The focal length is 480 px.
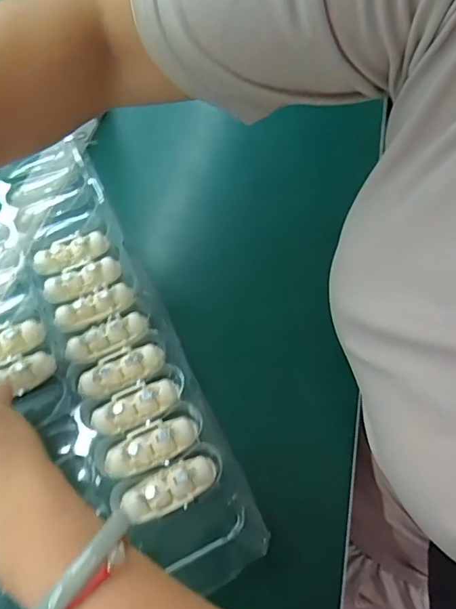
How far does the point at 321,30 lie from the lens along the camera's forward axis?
227 millimetres

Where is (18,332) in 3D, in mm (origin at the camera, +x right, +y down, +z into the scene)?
(-163, 22, 367)

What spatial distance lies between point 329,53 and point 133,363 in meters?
0.24

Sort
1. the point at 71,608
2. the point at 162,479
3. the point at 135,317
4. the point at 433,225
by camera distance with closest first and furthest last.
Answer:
the point at 71,608, the point at 433,225, the point at 162,479, the point at 135,317

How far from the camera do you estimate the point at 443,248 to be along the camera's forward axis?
0.763ft

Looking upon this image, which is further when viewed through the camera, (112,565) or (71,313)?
(71,313)

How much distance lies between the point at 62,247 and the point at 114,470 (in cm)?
19.7

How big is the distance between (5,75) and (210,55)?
9.9 cm

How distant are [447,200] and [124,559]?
0.730 ft

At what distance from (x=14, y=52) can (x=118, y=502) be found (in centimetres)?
26.6

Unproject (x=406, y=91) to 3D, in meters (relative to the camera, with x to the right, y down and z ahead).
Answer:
(0.092, -0.109, 0.248)

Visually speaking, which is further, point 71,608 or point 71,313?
point 71,313

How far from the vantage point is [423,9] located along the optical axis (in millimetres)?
207

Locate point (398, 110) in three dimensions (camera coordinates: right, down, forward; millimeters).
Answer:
(91, -104, 259)

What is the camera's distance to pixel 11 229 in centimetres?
43.1

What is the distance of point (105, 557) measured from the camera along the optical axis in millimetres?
209

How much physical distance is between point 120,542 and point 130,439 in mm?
116

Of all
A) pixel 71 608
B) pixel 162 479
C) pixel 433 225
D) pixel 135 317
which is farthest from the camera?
pixel 135 317

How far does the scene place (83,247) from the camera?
0.41 m

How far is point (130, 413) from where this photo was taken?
0.33 meters

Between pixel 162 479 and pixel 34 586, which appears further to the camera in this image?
pixel 162 479

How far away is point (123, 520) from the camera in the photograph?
222 mm

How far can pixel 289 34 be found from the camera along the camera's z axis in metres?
0.23
